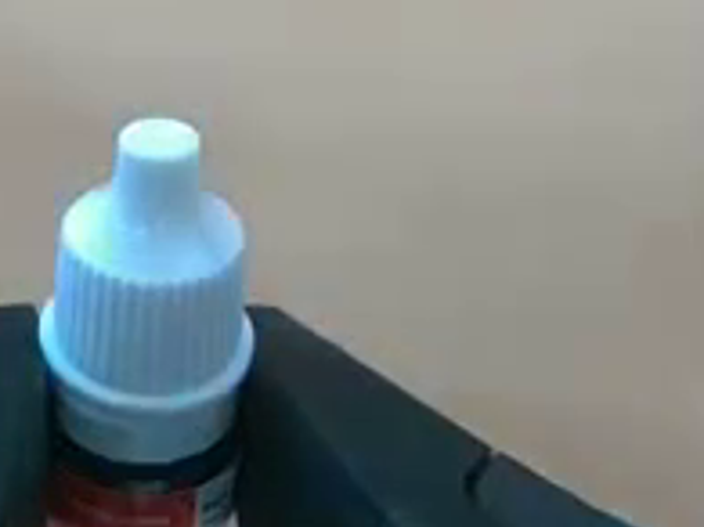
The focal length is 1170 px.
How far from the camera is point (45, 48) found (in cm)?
25.5

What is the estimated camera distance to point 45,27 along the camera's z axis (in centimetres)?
25.5

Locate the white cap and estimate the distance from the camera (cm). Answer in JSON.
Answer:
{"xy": [149, 297], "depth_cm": 8.7}

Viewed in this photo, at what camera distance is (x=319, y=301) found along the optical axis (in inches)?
9.36

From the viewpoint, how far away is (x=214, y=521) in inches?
3.98

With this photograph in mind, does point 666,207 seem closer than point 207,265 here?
No

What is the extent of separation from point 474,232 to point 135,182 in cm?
15.2

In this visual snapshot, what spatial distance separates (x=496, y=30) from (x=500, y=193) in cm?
3.2

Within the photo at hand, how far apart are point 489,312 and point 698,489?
0.146 feet

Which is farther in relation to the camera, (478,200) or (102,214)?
(478,200)

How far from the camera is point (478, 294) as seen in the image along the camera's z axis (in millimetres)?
233

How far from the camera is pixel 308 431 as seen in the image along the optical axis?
0.088m

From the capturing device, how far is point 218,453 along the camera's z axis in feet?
0.322

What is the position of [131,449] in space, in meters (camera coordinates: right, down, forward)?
(-0.018, 0.015, 0.094)

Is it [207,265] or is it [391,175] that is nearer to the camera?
[207,265]

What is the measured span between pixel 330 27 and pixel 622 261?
71 mm

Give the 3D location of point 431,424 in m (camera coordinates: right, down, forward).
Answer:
(0.005, 0.011, 0.087)

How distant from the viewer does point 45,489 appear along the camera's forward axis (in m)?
0.090
